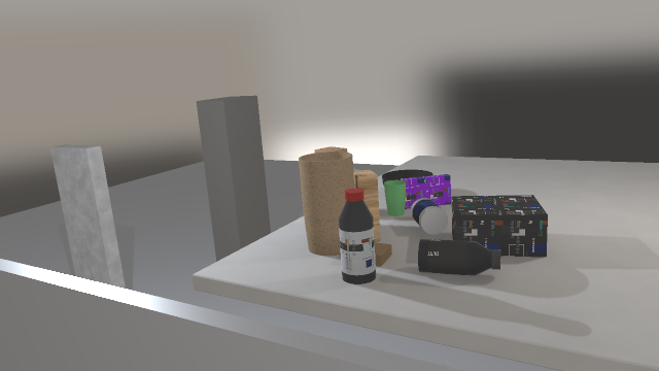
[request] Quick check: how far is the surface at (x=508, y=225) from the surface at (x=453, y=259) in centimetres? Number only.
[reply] 14
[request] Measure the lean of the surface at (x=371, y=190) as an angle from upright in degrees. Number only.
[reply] 0
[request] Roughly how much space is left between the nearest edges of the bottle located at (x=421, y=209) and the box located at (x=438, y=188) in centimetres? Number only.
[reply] 8
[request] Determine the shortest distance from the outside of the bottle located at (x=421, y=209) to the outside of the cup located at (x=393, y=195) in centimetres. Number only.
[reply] 3
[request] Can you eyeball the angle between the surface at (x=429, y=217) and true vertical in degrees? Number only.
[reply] 1
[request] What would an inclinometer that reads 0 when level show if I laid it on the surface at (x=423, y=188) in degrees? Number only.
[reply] 90
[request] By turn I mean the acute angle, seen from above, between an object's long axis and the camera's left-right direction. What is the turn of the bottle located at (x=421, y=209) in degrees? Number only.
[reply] 84
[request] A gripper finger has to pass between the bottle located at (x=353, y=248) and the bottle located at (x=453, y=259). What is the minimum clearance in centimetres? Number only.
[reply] 7
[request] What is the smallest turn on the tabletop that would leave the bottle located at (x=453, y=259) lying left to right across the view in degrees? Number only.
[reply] 18
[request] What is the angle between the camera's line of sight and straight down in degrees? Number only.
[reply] 77
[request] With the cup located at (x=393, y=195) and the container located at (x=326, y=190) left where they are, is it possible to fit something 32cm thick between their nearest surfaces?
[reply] No.
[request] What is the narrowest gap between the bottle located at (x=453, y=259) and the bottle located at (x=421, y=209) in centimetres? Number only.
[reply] 14
